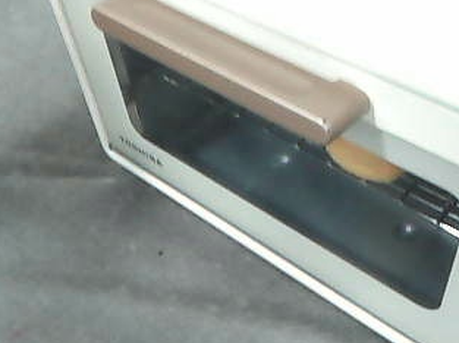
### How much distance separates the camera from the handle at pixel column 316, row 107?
0.246 m

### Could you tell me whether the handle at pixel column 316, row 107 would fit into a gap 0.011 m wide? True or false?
false

